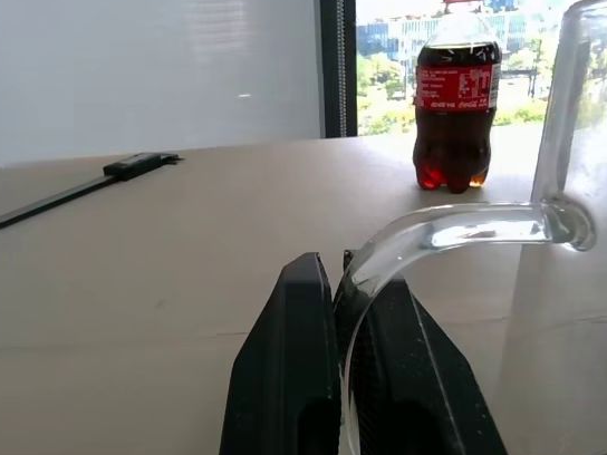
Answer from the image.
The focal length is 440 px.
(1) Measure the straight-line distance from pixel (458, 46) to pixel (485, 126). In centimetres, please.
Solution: Around 6.5 centimetres, point to point.
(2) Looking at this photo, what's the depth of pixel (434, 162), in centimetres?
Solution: Approximately 36.1 centimetres.
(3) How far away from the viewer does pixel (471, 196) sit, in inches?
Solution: Somewhere near 13.9 inches.
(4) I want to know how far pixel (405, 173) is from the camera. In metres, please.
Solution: 0.420 metres.
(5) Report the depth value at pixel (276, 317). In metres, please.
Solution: Depth: 0.071 metres.
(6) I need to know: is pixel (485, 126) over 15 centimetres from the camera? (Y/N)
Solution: Y
